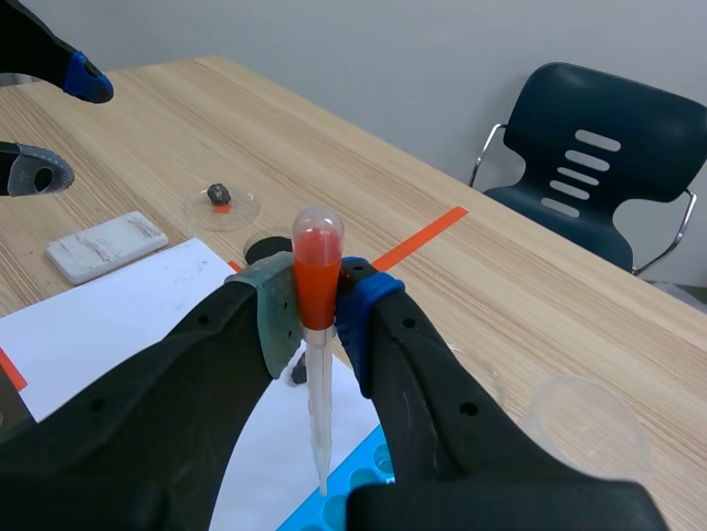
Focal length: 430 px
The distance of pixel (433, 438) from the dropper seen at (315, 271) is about 5.4 cm.
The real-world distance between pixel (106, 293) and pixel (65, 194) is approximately 19.0 cm.
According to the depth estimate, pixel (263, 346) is 9.9 cm from the camera.
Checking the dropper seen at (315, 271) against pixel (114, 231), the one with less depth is the dropper seen at (315, 271).
